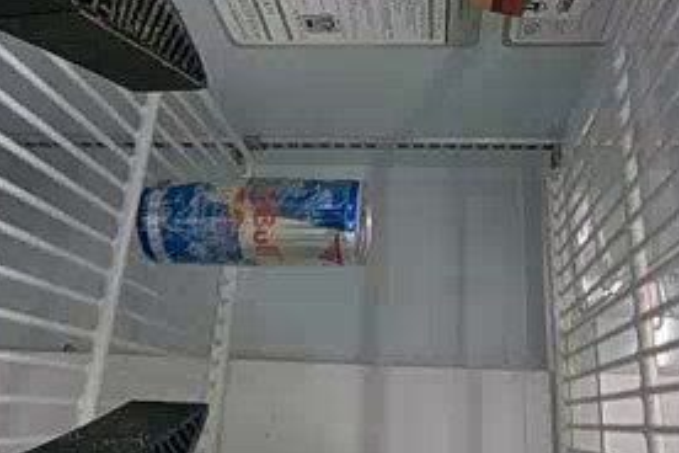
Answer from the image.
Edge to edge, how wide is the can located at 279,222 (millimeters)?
roughly 49 millimeters
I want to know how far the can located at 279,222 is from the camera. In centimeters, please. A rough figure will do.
roughly 30 centimeters
